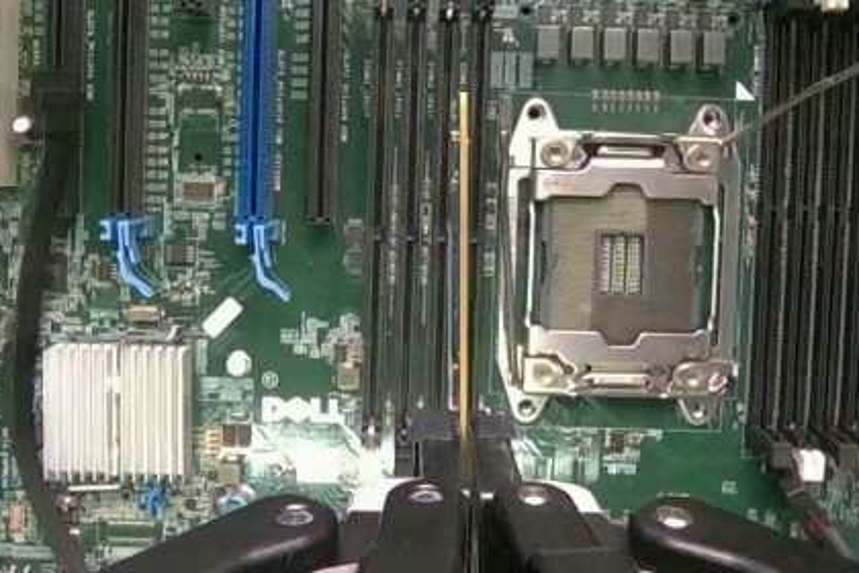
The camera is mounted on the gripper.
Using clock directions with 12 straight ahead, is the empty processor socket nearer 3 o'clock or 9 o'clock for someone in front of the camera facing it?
9 o'clock
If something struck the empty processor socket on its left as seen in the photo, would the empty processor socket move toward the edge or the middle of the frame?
the edge
